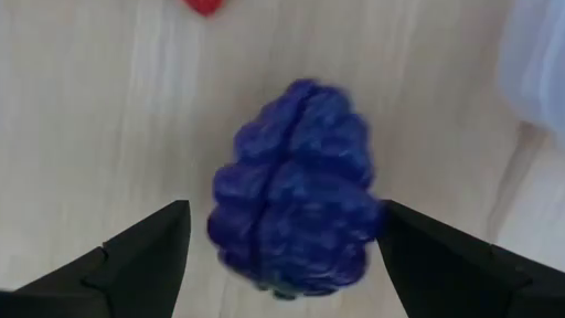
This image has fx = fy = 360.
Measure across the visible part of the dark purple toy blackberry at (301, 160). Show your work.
Actual size ~ 6.3 cm
Endpoints: (283, 298), (313, 81)
Size in the image = sqrt((313 - 283)**2 + (298 - 81)**2) = 219 px
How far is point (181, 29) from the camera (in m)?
0.12
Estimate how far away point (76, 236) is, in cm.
13.3
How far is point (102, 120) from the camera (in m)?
0.12
